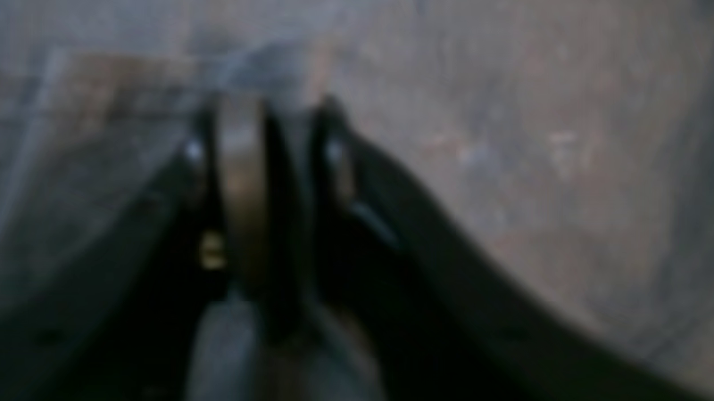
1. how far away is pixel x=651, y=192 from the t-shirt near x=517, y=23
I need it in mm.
~53 mm
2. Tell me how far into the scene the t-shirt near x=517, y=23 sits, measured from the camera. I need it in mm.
~126 mm
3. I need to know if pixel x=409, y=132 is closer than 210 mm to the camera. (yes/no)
Yes
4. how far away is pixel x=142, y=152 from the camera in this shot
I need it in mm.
~114 mm
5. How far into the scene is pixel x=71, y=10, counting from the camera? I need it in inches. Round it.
~5 in
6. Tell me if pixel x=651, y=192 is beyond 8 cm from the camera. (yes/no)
Yes
